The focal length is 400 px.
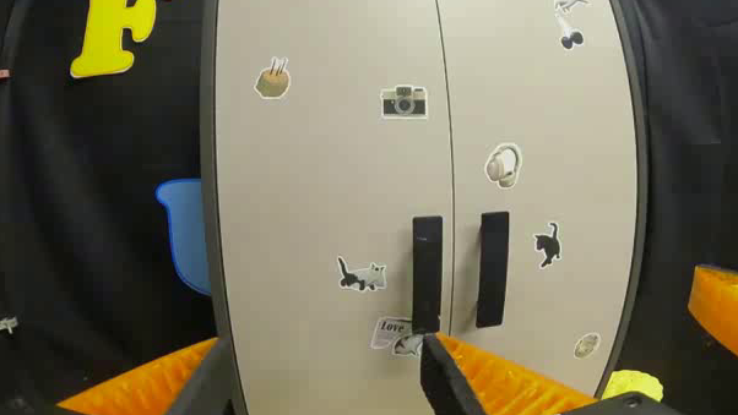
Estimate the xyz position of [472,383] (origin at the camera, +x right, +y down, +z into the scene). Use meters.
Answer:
(0.035, 0.067, 0.118)

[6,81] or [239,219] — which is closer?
[239,219]

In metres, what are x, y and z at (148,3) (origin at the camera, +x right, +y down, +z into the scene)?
(-0.521, -0.541, 0.718)

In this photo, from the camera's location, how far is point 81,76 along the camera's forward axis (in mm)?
696

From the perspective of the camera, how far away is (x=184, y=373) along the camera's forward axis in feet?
0.392

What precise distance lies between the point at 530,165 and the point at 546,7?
0.753 feet

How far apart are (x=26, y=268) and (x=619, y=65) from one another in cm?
125.7

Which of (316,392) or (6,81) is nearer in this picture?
(316,392)

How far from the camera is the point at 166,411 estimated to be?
0.091 meters

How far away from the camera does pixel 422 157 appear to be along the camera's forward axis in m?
0.417

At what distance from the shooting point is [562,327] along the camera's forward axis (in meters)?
0.452

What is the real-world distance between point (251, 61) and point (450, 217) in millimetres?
290

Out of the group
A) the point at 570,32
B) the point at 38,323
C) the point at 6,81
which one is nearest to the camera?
the point at 570,32

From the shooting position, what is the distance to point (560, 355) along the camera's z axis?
1.514ft

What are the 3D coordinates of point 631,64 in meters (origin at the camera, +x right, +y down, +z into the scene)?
(0.358, -0.200, 0.411)

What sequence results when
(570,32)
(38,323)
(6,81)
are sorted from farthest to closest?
(38,323)
(6,81)
(570,32)

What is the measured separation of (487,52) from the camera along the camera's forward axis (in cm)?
40.6

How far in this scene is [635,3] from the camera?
84.3cm

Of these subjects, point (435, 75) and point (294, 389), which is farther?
point (294, 389)

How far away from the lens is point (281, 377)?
451mm

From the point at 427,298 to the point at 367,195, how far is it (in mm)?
138

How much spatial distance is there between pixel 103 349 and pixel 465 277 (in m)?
0.930

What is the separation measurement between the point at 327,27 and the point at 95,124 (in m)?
0.669
